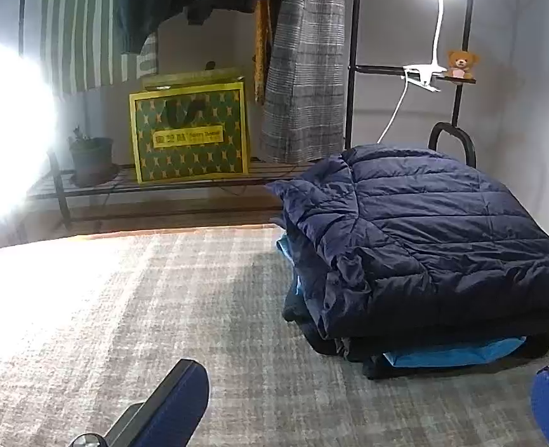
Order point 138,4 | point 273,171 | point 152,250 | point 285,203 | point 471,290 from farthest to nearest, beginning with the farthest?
1. point 273,171
2. point 138,4
3. point 152,250
4. point 285,203
5. point 471,290

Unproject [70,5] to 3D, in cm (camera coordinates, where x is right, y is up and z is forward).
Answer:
(-65.1, 64.1, 93.4)

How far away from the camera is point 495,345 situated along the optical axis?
12.87 inches

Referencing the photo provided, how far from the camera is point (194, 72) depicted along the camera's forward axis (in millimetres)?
1104

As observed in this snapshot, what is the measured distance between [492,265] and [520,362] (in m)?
0.127

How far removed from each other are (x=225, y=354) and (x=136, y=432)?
0.329m

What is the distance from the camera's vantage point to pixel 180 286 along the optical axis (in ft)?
1.683

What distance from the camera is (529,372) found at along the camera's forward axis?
0.329 metres

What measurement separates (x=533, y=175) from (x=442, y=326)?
120.0 centimetres

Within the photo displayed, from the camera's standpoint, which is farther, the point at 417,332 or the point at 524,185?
the point at 524,185

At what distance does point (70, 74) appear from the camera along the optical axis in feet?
3.334

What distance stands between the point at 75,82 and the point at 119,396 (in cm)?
101.0

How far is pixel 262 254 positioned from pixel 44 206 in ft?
3.778

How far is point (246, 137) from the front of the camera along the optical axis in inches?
42.94

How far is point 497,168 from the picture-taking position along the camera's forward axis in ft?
4.783

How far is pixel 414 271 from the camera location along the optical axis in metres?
0.324

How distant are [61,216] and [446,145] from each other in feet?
4.701

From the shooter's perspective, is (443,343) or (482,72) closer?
(443,343)

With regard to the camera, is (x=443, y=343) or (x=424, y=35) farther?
(x=424, y=35)

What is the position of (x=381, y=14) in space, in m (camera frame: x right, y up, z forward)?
(0.337, 0.751, 1.223)

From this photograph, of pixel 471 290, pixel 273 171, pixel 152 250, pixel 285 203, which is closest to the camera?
pixel 471 290

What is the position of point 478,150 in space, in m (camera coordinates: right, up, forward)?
(0.849, 0.325, 1.484)

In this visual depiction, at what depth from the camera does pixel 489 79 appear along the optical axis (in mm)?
1336
